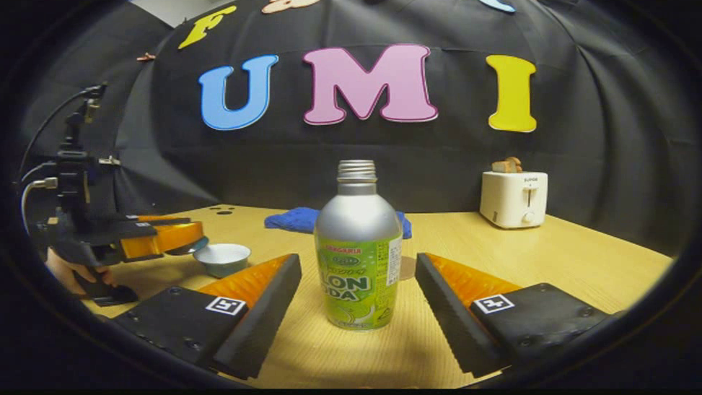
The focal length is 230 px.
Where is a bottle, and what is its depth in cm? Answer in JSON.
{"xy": [357, 227], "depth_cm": 14.6}
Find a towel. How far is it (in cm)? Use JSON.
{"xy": [296, 221], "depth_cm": 53.0}
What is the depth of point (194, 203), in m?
0.65
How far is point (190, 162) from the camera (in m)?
0.66
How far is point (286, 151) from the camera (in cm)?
65.6
